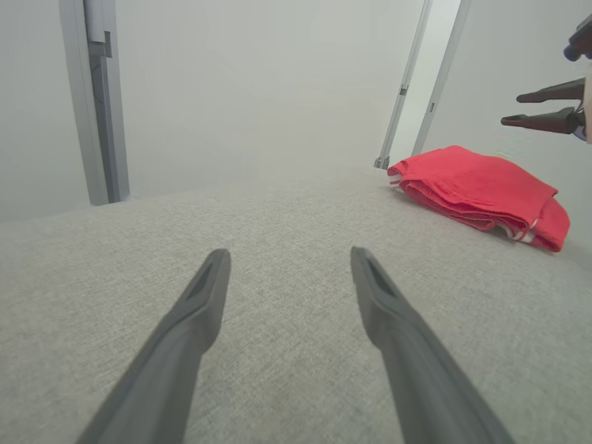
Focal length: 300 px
Query: Find the depth of the point at column 271, row 63. Measure in centimeters. No need to be exact. Leave out the unit.
Result: 66
Query: please estimate depth for the point at column 504, row 328
Measure in centimeters. No need to be exact. Leave out the unit.
Result: 22
Query: Compute the depth of the point at column 119, row 53 in camera coordinates. Measure in centimeters. No need to be exact. Leave out the unit.
Result: 46
Query: Depth to the point at column 404, row 63, please. Measure in centimeters. No need to be exact. Leave out the unit.
Result: 100
Query: If I drew a straight line from the point at column 404, row 63 to the point at column 271, row 63, how long would it be in centimeters? No need to be exact. Leave out the unit.
Result: 57
Query: The point at column 119, row 49 is how far from the camera in centimeters? No need to be exact. Leave out the unit.
Result: 46
Query: Which of these is closer to the viewer: the point at column 207, row 50 or the point at column 84, row 282?
Result: point at column 84, row 282
Query: What distance is there between the point at column 84, row 282 and the point at column 119, row 53 in centimeters? No need to be exact. Leave out the unit.
Result: 43
